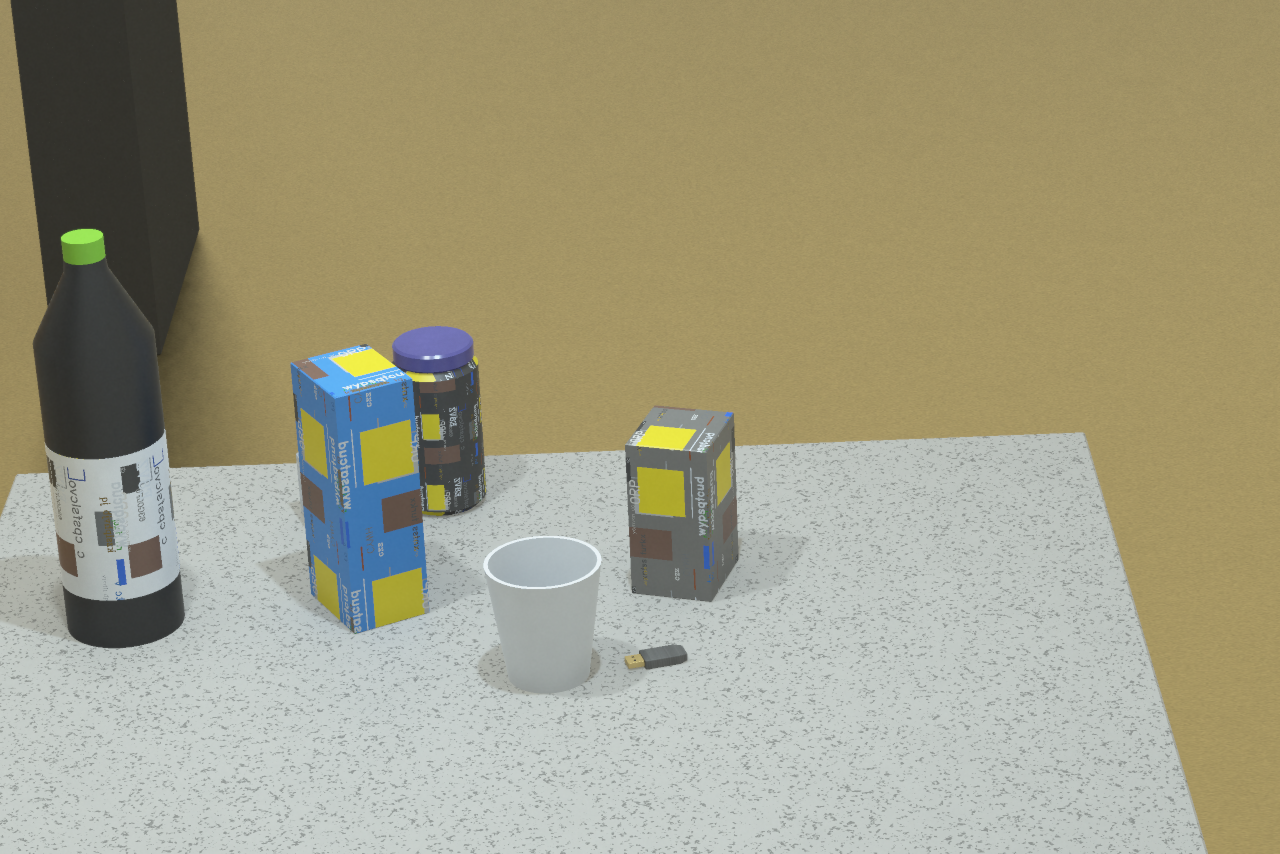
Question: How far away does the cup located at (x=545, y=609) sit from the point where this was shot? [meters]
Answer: 2.44m

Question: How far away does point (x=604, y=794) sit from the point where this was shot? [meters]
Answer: 2.34m

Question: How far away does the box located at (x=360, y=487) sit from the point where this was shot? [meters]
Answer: 2.53m

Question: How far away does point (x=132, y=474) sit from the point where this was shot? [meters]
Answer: 2.52m

